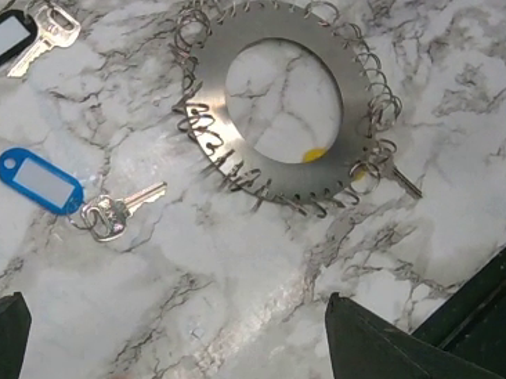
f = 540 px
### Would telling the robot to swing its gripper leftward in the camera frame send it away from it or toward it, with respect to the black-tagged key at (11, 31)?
toward it

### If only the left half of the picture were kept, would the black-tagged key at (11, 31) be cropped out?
no

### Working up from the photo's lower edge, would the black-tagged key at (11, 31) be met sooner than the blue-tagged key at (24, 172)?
no

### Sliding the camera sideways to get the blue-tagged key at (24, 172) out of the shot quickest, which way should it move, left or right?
right

